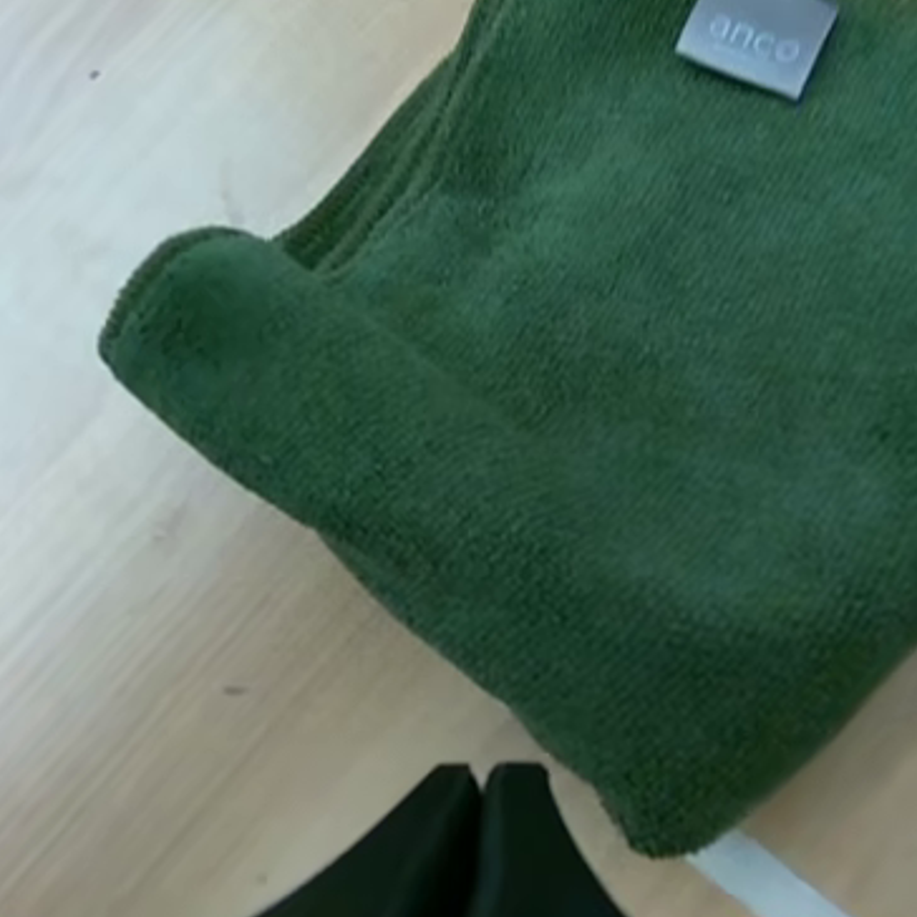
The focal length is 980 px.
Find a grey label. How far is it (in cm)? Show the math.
Position in the image: (754, 28)
Opposite edges: (696, 4), (817, 55)
Size in the image = sqrt((817 - 696)^2 + (55 - 4)^2) = 131 px
Physical size: about 3.1 cm
Depth = focal length * physical size / size in the image = 980 * 3.1 / 131 = 23.2 cm
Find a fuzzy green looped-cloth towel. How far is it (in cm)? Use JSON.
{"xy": [671, 379], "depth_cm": 21.2}
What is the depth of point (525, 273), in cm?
22.8
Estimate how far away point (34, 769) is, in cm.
23.6
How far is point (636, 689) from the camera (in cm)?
17.4
